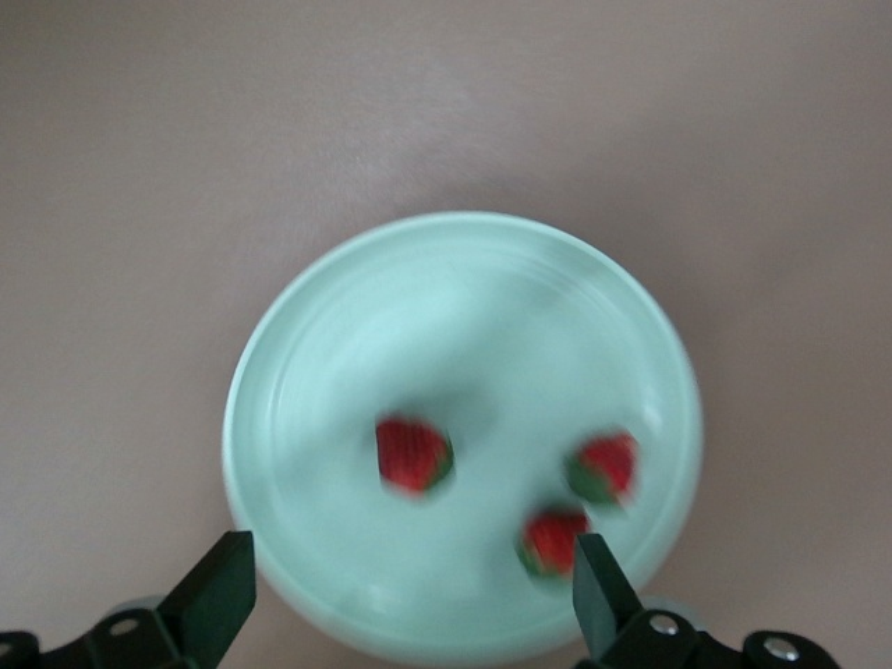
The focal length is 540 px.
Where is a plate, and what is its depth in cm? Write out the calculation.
Position in the image: (418, 308)
Edges: (221, 445), (701, 431)
Apparent size = sqrt((701 - 221)^2 + (445 - 431)^2) = 480 px
Physical size: about 20.0 cm
Distance from the camera = focal length * physical size / apparent size = 540 * 20.0 / 480 = 22.5 cm
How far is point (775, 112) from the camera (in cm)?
23.1
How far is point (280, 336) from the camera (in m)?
0.217
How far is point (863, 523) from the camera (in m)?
0.271
